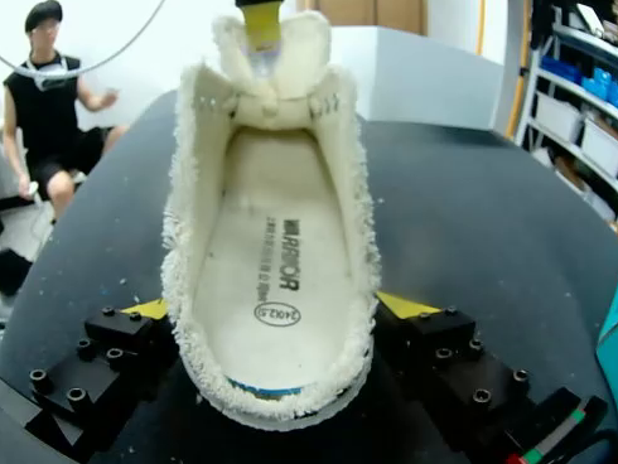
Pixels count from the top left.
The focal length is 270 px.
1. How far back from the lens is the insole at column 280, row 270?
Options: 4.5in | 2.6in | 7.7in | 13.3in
4.5in
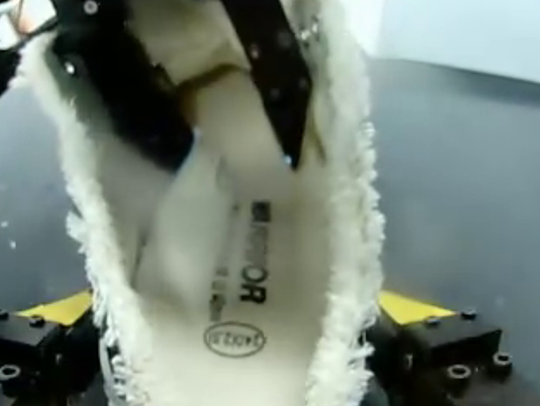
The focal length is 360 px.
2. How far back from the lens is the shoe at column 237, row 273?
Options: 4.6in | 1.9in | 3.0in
4.6in
